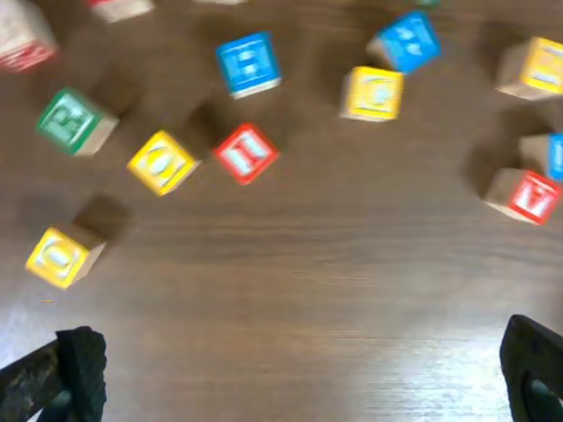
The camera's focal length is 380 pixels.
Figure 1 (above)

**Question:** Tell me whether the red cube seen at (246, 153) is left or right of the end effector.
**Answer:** I'm going with left.

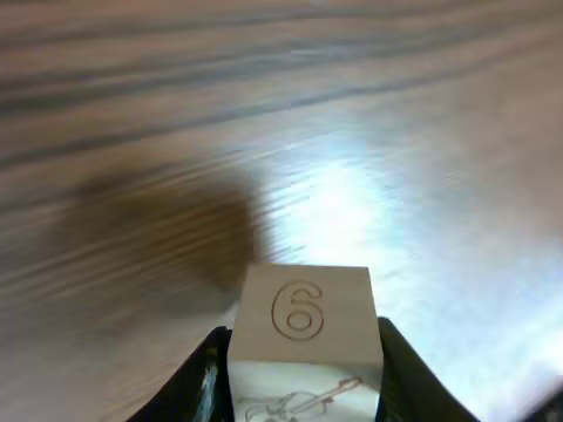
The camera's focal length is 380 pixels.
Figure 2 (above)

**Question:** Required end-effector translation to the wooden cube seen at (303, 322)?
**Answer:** Looks like 0.3 cm to the right, 2.1 cm up and 1.4 cm back.

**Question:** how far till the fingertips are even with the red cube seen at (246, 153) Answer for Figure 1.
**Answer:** Looks like 16.6 cm.

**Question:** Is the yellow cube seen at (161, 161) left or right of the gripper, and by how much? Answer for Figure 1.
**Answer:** Best guess: 8.2 cm to the left.

